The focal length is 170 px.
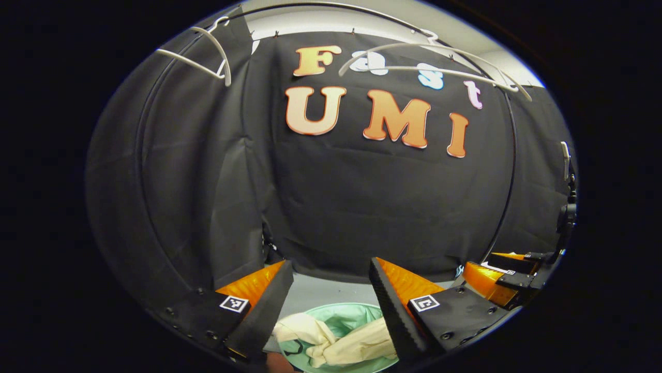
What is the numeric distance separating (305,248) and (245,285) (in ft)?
3.388

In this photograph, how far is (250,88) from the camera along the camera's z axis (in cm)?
72.0

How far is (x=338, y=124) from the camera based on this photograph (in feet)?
2.511

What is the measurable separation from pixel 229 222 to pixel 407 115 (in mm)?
1112

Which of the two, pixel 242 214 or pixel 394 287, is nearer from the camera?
pixel 394 287

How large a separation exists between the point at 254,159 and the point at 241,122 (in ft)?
0.865

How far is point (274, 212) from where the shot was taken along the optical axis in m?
1.012

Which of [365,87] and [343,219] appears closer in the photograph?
[365,87]

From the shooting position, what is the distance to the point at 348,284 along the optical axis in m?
1.038

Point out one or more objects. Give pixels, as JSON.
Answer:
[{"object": "pale green laundry hamper", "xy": [357, 316]}, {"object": "cream clothes", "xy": [335, 344]}]

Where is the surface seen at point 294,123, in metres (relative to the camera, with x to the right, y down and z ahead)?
(-0.189, -0.393, 0.788)

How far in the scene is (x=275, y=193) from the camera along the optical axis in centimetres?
98.0

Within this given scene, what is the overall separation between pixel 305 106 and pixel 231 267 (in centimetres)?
103.5

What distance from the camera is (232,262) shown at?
0.687m

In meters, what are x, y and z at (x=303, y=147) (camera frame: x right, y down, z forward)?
(-0.136, -0.243, 0.823)

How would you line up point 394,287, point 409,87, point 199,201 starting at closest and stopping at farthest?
point 394,287, point 199,201, point 409,87

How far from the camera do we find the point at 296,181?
0.891 metres

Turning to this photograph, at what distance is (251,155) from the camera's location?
2.810ft
